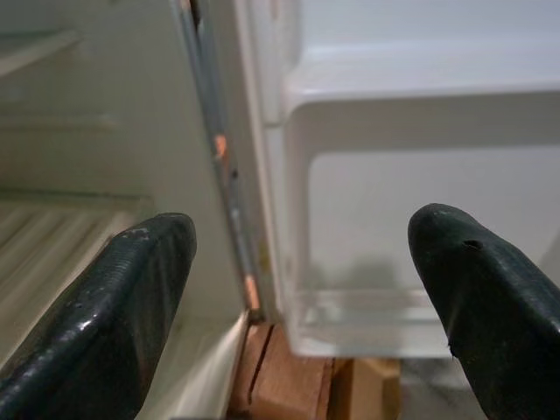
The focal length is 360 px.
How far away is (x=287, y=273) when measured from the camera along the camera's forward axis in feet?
1.097

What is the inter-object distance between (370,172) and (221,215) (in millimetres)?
167

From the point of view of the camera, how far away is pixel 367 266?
42.9 centimetres

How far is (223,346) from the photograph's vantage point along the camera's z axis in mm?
500

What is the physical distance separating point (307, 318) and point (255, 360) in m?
0.187

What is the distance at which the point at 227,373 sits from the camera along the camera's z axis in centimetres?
47.4

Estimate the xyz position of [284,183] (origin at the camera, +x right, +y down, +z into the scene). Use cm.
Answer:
(0.1, -2.0, 27.4)

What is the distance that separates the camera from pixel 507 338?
63mm

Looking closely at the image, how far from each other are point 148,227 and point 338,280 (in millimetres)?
390

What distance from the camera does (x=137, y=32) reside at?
27.7 cm

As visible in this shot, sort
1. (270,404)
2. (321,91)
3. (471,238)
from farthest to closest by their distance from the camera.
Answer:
(270,404)
(321,91)
(471,238)

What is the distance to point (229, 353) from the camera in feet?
1.619

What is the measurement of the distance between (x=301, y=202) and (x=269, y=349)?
0.292m

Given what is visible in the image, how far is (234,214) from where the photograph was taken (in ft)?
1.300

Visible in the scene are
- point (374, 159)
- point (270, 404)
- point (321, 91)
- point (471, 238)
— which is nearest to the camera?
point (471, 238)

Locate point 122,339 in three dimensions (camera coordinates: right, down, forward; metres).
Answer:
(-0.028, 0.023, 0.061)

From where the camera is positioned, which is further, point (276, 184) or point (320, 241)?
point (320, 241)

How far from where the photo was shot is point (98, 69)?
300 millimetres

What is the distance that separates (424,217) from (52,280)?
317 millimetres

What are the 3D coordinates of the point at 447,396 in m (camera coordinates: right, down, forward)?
(0.313, 0.358, 0.675)

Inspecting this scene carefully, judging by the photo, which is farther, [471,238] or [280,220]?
[280,220]

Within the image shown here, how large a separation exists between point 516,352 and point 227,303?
476mm

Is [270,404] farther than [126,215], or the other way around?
[270,404]
